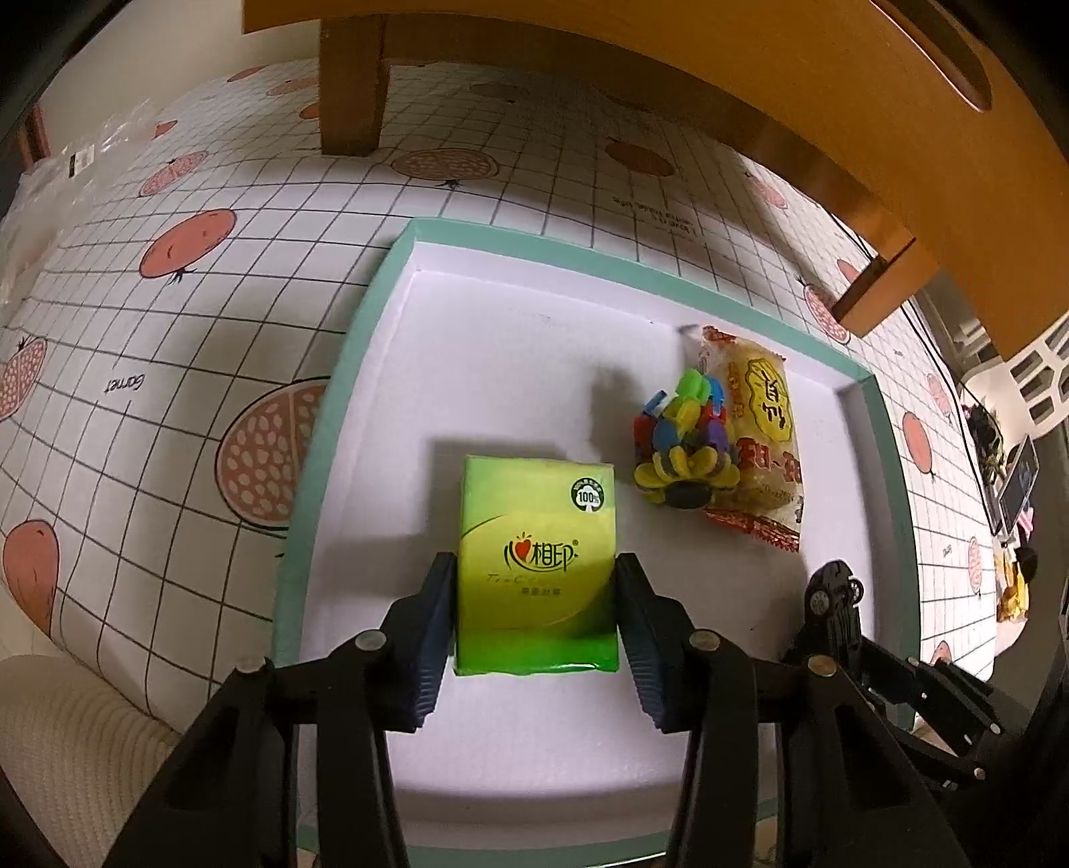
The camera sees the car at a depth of 5.2 inches.
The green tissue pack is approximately 1.7 inches in width.
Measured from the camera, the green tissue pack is 4.5 inches away.
